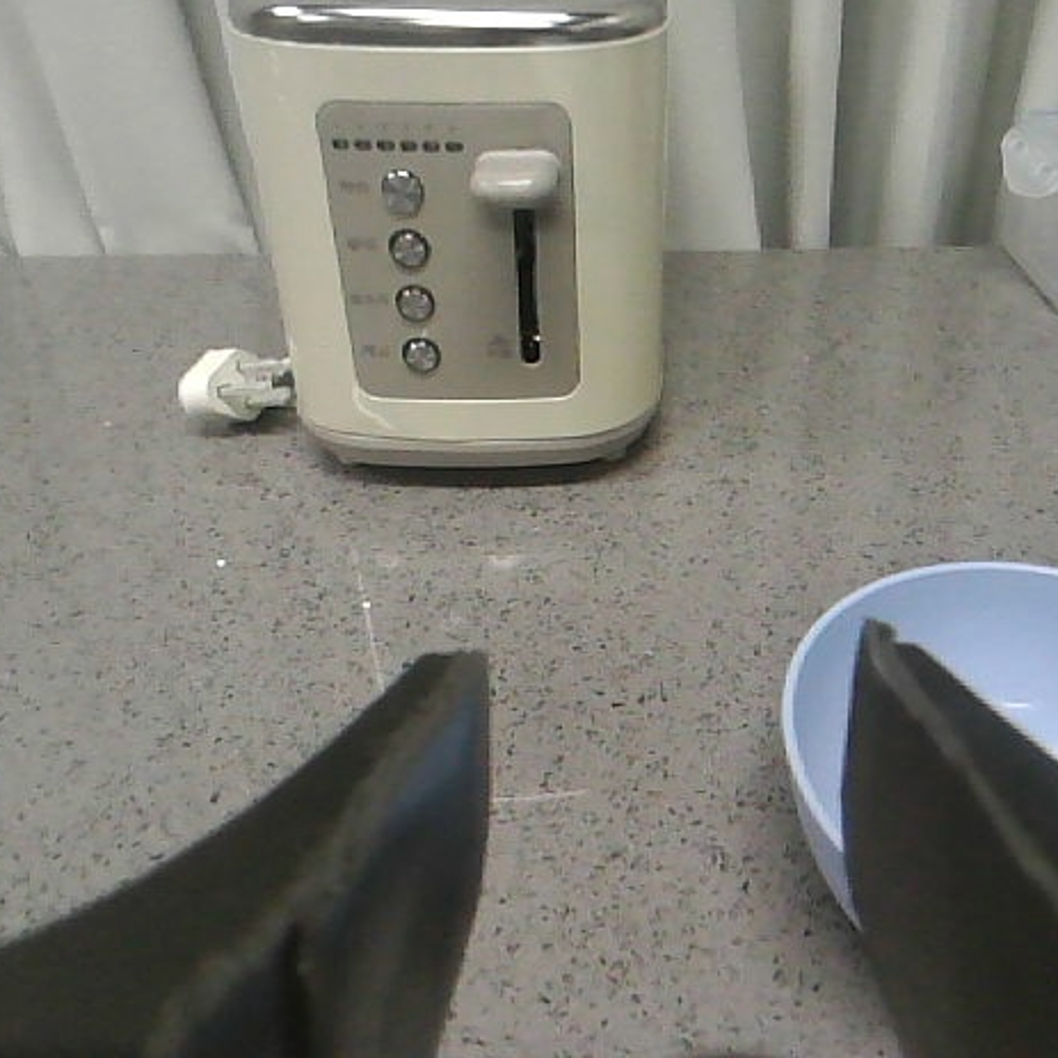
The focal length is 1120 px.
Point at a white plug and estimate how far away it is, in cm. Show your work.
Position in the image: (234, 385)
Endpoints: (232, 418), (242, 350)
Apparent span = sqrt((242 - 232)^2 + (418 - 350)^2) = 69 px
Real span ≈ 3.0 cm
Distance from the camera = focal length * real span / apparent span = 1120 * 3.0 / 69 = 48.7 cm
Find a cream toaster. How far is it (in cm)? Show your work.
Position in the image: (451, 119)
Endpoints: (263, 213), (661, 213)
Apparent span = 661 - 263 = 398 px
Real span ≈ 14.1 cm
Distance from the camera = focal length * real span / apparent span = 1120 * 14.1 / 398 = 39.7 cm
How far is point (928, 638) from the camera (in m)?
0.325
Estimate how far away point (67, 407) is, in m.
0.505
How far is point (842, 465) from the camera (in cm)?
47.1
